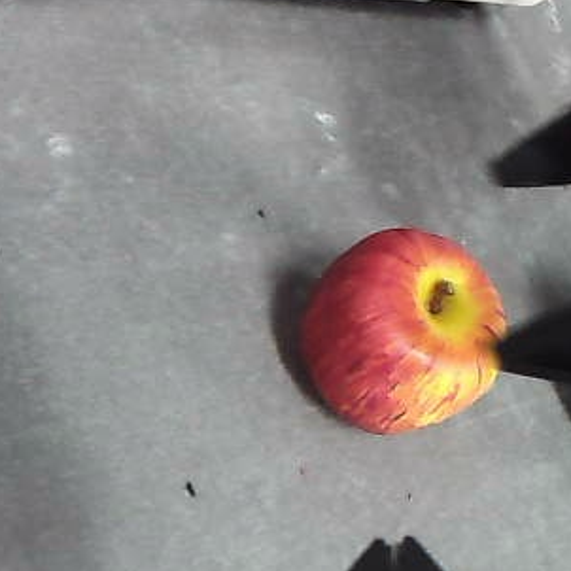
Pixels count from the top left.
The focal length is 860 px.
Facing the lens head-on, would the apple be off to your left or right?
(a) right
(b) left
b
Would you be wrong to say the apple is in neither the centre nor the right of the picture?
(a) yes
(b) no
a
